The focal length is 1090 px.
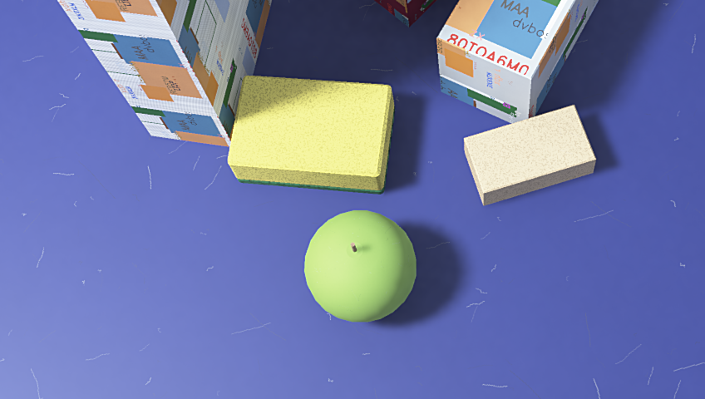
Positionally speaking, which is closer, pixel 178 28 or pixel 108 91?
pixel 178 28

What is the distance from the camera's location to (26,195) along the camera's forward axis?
2.352 ft

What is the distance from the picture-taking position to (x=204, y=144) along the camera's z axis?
716mm

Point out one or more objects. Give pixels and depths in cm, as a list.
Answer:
- sponge (313, 134): 67.3 cm
- box (529, 155): 66.2 cm

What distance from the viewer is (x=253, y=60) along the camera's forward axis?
28.61 inches

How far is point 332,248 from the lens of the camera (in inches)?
24.28

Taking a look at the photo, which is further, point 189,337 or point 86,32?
point 189,337

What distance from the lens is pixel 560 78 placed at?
0.703 m

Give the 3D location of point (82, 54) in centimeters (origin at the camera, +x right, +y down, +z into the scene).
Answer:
(-18.6, -10.0, 75.1)

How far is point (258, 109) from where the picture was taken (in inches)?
26.90

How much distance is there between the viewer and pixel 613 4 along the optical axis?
0.718m

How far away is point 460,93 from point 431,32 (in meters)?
0.056

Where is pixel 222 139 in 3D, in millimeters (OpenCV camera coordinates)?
(-84, -39, 702)

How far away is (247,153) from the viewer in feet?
2.209

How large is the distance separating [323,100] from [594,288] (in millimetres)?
201

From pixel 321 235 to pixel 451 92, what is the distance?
0.465 ft

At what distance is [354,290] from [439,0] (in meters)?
0.229
